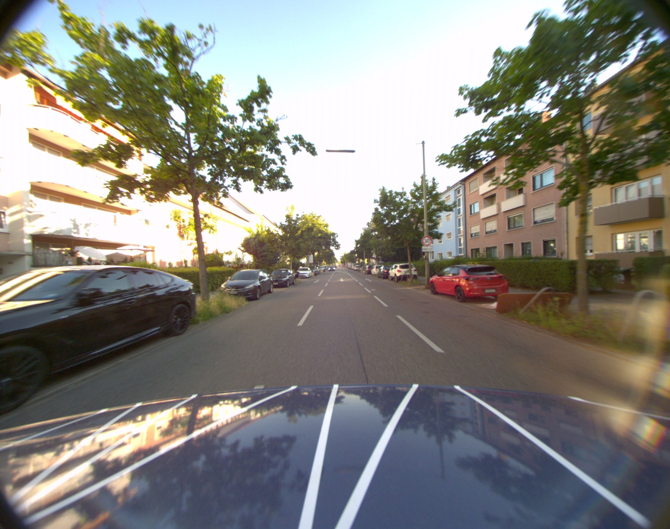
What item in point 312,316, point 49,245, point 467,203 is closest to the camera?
point 312,316

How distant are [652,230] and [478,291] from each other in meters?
12.3

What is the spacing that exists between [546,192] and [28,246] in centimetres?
3346

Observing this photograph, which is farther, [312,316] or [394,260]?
[394,260]

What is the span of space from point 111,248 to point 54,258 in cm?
485

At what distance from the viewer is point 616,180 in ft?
16.3

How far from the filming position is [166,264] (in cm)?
2219

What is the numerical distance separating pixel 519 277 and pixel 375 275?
19.5 m

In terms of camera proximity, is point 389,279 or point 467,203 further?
point 467,203

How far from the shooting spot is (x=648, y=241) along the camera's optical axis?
12606 mm

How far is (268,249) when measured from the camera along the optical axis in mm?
28395

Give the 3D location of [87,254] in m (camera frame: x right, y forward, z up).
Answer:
(-14.36, 13.60, 0.76)

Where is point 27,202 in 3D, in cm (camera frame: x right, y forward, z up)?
(-1576, 1199, 330)

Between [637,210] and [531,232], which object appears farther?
[531,232]

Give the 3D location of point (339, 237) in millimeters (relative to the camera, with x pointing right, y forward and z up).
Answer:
(740, 51885, 6456)

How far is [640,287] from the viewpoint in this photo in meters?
9.47

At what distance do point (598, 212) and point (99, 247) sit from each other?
32030mm

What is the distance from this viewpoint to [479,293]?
847 centimetres

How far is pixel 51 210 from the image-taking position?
13526mm

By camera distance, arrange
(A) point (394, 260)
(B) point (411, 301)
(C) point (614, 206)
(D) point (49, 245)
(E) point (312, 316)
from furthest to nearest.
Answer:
1. (A) point (394, 260)
2. (C) point (614, 206)
3. (D) point (49, 245)
4. (B) point (411, 301)
5. (E) point (312, 316)

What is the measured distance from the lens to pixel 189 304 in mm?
6006

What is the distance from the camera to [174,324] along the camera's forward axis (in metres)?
5.49

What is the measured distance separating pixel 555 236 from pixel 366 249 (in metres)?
27.3
